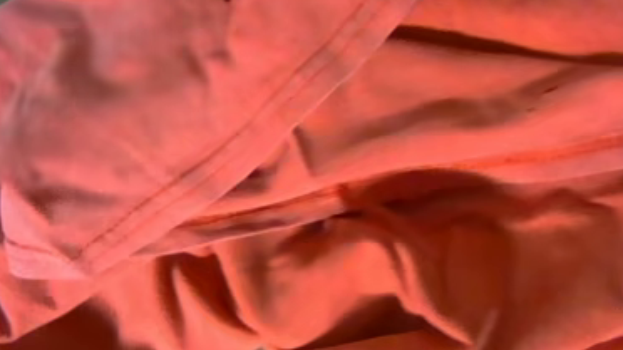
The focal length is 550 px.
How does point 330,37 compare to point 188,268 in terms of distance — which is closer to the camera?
point 330,37

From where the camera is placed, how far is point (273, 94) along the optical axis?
0.190 m

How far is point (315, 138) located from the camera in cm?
19.9

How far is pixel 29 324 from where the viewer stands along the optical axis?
224 mm

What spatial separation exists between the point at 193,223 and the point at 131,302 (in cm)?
5.1

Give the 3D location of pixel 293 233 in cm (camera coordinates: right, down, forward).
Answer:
(-0.6, 2.2, 20.5)

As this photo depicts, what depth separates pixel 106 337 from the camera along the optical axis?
24.3cm

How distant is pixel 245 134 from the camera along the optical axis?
0.190 metres

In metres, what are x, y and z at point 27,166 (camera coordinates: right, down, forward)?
(-0.093, -0.002, 0.197)

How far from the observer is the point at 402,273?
179 millimetres

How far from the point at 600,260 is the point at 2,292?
224 mm

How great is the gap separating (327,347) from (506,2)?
0.143 m

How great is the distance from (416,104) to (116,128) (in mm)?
102

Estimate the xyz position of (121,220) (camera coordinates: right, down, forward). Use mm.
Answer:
(-64, 16, 196)

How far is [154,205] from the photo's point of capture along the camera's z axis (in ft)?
0.637

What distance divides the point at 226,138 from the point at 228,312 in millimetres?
68

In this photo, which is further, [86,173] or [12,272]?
[12,272]

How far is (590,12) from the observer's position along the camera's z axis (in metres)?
0.190

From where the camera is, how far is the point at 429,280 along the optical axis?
178 millimetres

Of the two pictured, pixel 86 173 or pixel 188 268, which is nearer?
pixel 86 173

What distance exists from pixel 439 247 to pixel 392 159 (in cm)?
3.6
